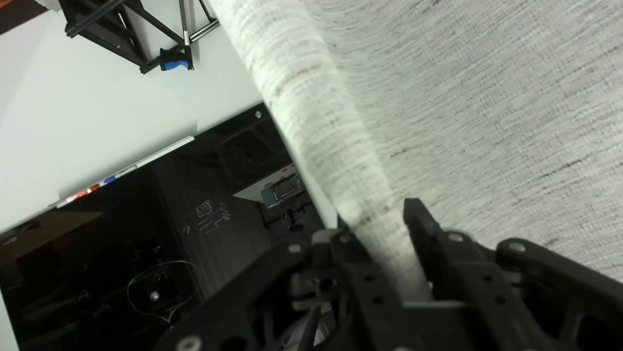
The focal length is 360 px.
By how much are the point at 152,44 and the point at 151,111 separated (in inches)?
11.20

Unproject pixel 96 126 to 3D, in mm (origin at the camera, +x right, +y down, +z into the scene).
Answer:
(-888, -205, 1466)

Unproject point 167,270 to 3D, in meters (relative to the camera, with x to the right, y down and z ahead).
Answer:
(-0.562, 0.363, 1.379)

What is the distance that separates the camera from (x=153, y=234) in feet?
5.115

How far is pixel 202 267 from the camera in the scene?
139.9 centimetres

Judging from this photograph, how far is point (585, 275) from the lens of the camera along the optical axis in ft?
0.343

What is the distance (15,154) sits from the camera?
1.493 metres

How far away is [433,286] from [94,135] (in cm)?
163.7

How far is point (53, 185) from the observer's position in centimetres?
146.0

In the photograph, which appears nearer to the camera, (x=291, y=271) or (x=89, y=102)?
(x=291, y=271)

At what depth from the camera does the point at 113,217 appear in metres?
1.578

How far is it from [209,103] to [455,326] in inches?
57.20

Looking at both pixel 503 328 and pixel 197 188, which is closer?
pixel 503 328

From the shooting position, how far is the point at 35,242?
163.9 centimetres

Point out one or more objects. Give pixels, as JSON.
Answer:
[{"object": "curtain", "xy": [486, 121]}]

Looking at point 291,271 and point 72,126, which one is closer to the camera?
point 291,271

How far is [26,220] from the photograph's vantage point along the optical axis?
1453 mm

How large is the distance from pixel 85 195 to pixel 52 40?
0.699 m
